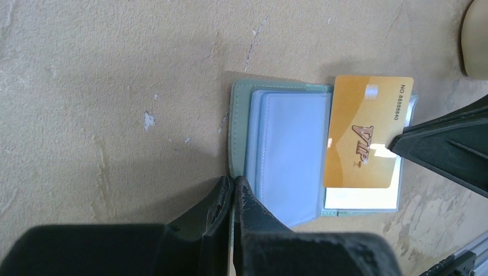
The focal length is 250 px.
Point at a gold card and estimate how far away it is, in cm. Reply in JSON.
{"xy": [370, 98], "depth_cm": 17.2}
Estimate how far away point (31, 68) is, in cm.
9.7
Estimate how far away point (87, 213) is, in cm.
11.6
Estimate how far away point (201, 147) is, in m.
0.14
